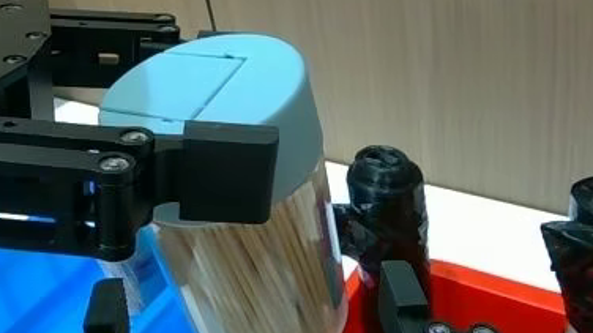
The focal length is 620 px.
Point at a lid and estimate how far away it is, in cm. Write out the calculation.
Position in the image: (226, 78)
Edges: (146, 62), (323, 141)
Span in pixels = √((323 - 146)² + (141 - 62)²) = 194 px
Actual span ≈ 4.8 cm
Distance = focal length · actual span / span in pixels = 620 · 4.8 / 194 = 15.3 cm
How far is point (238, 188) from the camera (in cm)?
11.8
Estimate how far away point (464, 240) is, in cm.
50.5
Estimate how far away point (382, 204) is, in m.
0.32
